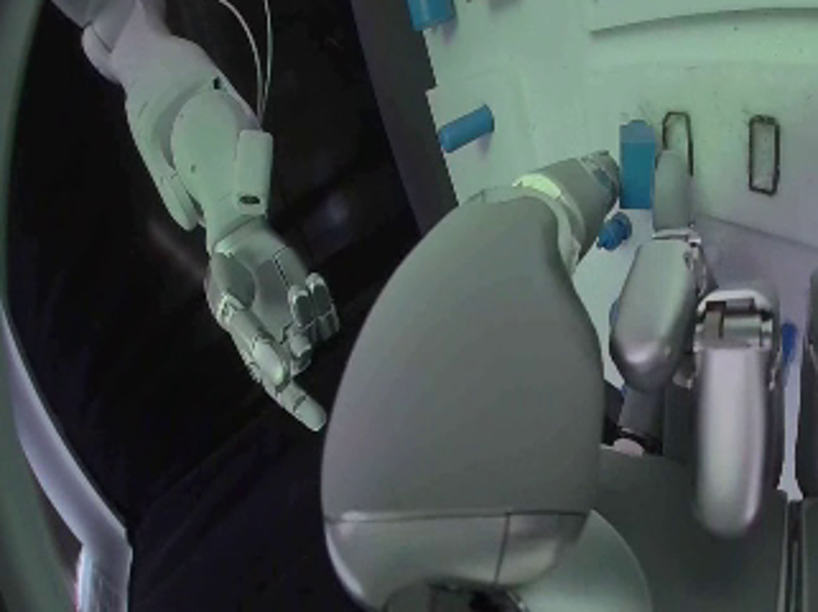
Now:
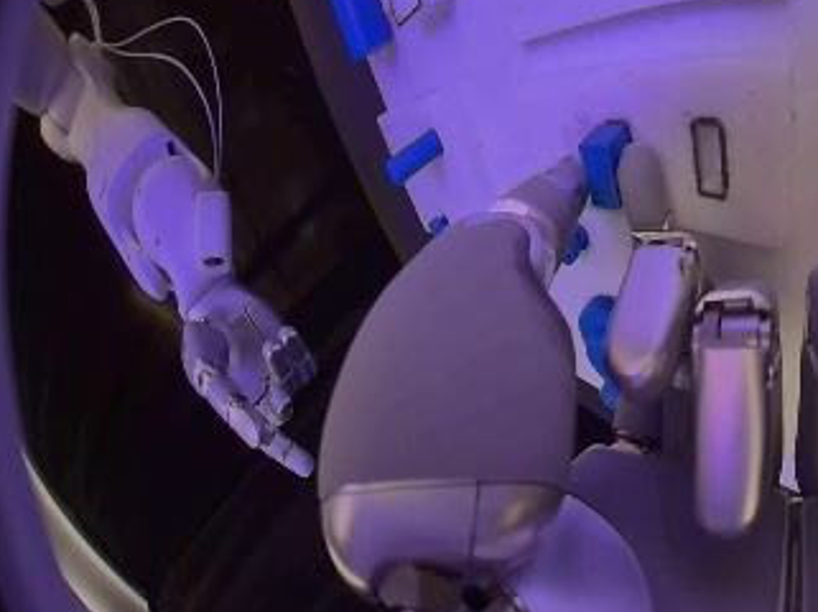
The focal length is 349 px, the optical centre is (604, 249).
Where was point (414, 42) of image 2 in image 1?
[476, 21]
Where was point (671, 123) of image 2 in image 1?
[730, 119]
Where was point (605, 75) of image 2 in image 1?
[672, 68]
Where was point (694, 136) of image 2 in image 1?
[751, 133]
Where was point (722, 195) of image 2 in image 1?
[771, 191]
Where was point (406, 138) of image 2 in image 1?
[456, 113]
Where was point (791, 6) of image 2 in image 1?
out of view
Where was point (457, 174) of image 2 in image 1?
[504, 153]
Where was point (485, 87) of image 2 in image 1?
[547, 71]
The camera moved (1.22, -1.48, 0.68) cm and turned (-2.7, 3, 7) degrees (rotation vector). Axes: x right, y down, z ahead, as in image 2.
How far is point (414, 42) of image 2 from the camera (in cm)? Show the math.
In image 1: (476, 21)
Lens distortion: too large to triangulate
Depth ≈ 19.8 cm
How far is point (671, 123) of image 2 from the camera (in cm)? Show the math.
In image 1: (730, 119)
Lens distortion: too large to triangulate
Depth ≈ 11.3 cm
